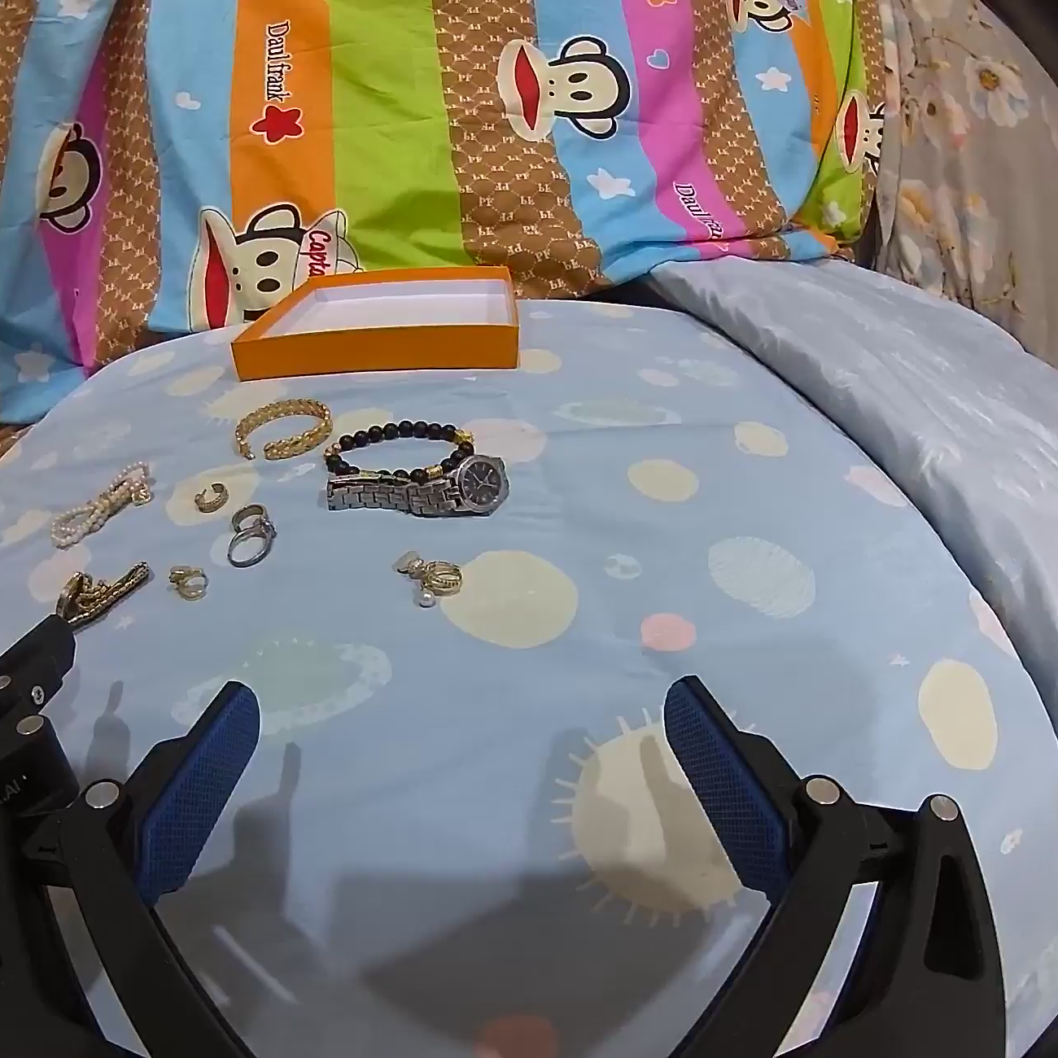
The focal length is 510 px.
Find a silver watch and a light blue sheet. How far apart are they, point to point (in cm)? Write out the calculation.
Silver watch: pixel (475, 487), depth ≈ 21.9 cm
Light blue sheet: pixel (461, 846), depth ≈ 11.7 cm
Offset across the image ≈ 10.6 cm
Depth offset = 21.9 - 11.7 = 10.2 cm
Distance = sqrt(offset across the image^2 + depth offset^2) = sqrt(10.6^2 + 10.2^2) = 14.7 cm
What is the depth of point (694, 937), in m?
0.090
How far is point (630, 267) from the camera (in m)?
0.481
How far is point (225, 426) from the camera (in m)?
0.289
